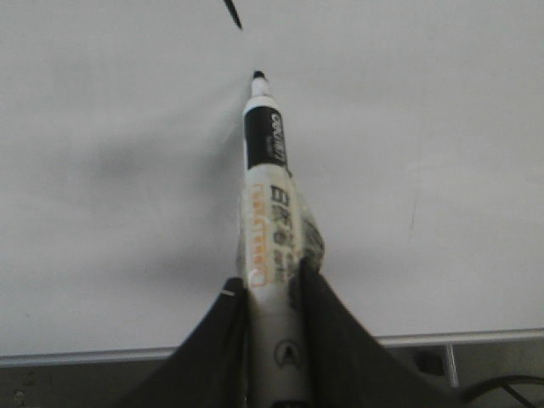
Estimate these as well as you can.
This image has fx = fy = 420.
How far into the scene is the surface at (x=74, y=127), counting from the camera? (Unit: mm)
194 mm

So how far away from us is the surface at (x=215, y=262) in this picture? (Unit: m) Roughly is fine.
0.27 m

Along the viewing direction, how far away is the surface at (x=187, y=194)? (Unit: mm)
227 mm

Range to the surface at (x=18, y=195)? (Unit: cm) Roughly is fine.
22 cm

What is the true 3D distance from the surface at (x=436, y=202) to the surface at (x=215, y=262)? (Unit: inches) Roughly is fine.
5 in

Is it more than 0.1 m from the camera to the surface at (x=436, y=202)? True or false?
true

